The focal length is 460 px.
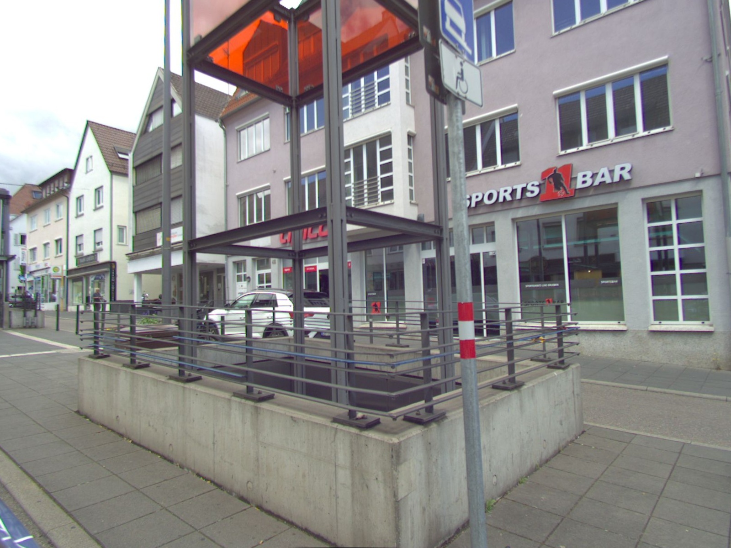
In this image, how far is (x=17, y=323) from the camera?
53.1 ft

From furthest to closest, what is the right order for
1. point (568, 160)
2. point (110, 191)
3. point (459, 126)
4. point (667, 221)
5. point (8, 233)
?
1. point (110, 191)
2. point (8, 233)
3. point (568, 160)
4. point (667, 221)
5. point (459, 126)

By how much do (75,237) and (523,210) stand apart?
33.7 metres

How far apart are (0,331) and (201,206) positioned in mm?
10341

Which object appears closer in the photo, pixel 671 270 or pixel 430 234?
pixel 430 234

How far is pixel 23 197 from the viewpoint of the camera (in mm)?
60763

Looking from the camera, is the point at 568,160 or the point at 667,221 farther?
the point at 568,160

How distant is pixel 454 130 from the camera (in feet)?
7.52

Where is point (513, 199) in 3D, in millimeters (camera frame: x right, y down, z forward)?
(3896, -1911, 12166)

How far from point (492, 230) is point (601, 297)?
4570 millimetres

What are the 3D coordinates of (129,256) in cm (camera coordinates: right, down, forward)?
(-1421, -104, 2687)

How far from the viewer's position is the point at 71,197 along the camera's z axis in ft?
112

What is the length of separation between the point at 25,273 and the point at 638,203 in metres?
48.3

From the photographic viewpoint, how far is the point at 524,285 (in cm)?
1216

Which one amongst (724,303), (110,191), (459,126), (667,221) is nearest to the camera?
(459,126)

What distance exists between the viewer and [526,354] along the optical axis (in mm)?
10966

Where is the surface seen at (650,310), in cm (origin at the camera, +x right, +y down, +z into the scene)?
(623, 78, 1025)

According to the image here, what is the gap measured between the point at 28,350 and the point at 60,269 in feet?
92.8

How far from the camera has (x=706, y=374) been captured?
880 cm

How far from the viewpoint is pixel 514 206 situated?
40.0ft

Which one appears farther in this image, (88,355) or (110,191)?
(110,191)

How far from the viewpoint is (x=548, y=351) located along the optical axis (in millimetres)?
11262

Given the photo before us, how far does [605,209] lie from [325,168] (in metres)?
11.0
